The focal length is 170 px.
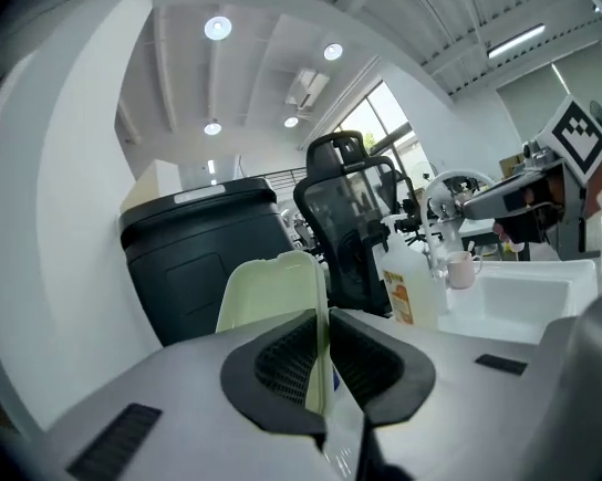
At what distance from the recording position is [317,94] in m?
4.933

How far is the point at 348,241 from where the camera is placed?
2.458 ft

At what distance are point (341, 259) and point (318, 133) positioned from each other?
740.3cm

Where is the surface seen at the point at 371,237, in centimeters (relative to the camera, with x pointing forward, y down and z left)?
(69.8, -1.3, -31.0)

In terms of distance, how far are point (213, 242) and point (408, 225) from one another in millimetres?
2357

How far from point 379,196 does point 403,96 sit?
5.414 metres

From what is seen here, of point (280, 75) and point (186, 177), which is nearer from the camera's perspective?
point (280, 75)

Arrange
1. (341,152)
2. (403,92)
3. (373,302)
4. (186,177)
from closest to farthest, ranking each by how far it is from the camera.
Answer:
1. (341,152)
2. (373,302)
3. (403,92)
4. (186,177)

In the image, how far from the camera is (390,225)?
0.308 meters

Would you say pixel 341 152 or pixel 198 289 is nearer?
pixel 198 289

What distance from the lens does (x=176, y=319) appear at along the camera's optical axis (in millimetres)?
379

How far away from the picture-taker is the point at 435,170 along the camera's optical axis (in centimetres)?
359.2

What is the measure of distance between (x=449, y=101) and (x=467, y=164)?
166.3cm

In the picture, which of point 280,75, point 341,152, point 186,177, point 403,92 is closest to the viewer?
point 341,152

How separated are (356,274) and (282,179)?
678.1 centimetres

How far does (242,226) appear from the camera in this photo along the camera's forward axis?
0.499 m

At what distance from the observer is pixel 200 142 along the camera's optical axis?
5040mm

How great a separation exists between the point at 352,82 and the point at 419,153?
3260mm

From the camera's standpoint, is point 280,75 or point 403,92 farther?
point 280,75

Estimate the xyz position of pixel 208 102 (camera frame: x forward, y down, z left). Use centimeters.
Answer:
(417.2, -441.5, 316.5)

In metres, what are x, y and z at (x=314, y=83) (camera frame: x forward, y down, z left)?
(4.371, -5.385, -0.321)

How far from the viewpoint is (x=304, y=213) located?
670mm

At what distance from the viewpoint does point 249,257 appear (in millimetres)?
493
